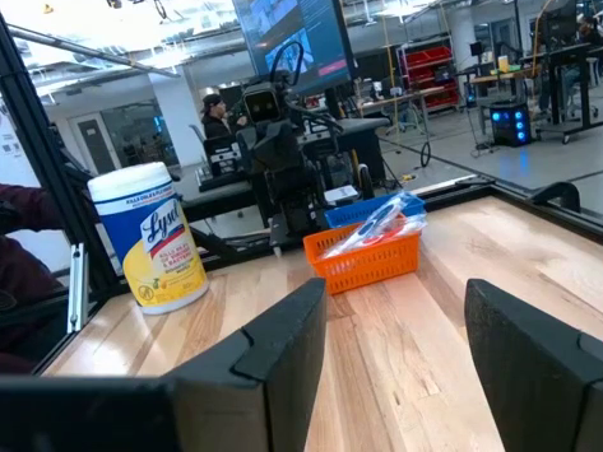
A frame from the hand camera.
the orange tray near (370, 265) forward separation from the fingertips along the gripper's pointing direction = 38 cm
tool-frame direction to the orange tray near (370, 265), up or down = down
